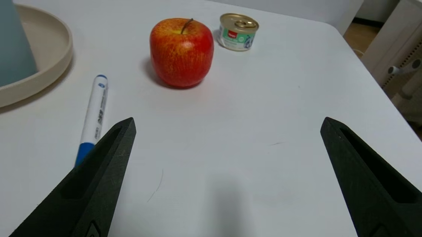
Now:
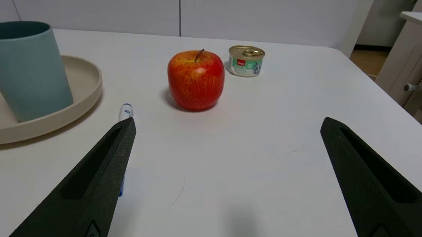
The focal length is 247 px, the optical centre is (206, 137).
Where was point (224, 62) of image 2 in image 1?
[214, 33]
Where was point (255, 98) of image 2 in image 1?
[244, 77]
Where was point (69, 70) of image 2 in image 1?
[32, 26]
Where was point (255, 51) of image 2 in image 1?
[249, 22]
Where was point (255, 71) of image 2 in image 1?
[247, 46]
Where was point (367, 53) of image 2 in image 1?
[358, 27]
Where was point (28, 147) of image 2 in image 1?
out of view
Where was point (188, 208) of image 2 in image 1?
[166, 202]
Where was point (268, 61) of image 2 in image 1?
[261, 34]
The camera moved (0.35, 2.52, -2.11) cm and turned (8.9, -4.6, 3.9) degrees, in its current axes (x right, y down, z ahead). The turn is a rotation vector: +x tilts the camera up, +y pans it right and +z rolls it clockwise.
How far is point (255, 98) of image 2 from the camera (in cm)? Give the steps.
In image 1: (244, 77)
Lens distortion: small
With the camera's turn undone = (244, 77) rotated by (-8.9, 4.6, -3.9) degrees = (260, 113)
Shift in y = 113 - 98 = 15 px
Pixels from centre = 113 - 137 = -24 px
Depth = (focal length · move down - pixels from centre · move ahead) / shift = (247 · 2.52 - (-24) · (-2.11)) / 15 = (622.44 - 50.64) / 15 = 571.8 / 15 = 38.1 cm
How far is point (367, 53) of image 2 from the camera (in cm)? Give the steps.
In image 1: (358, 27)
Lens distortion: small
With the camera's turn undone = (358, 27) rotated by (-8.9, 4.6, -3.9) degrees = (370, 56)
Shift in x = 370 - 367 = 3 px, too small to triangulate
Depth by eye ≈ 256.3 cm
